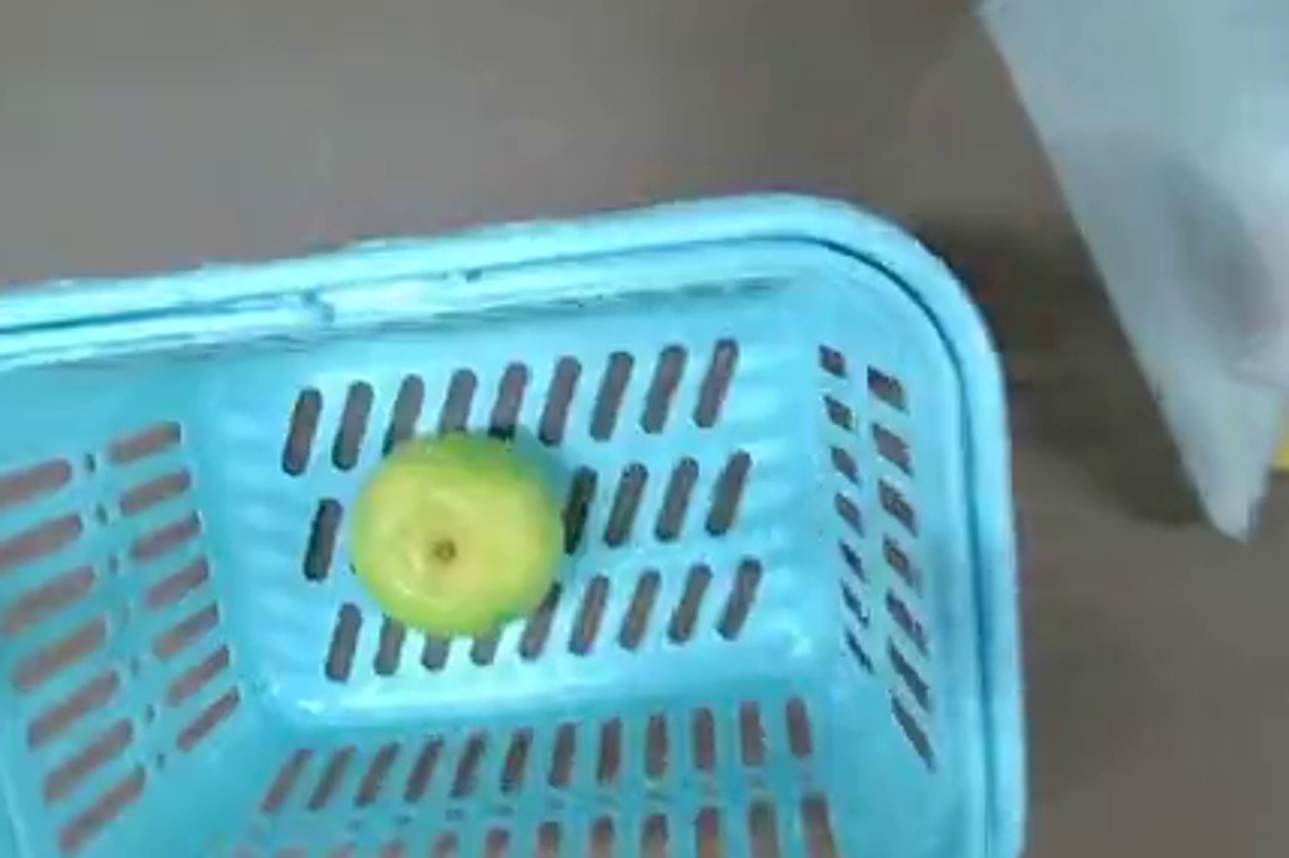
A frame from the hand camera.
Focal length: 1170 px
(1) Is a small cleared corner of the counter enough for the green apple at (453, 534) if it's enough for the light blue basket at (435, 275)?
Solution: Yes
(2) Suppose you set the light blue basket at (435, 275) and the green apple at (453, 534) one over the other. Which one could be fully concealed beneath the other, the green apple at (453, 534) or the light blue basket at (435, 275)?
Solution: The green apple
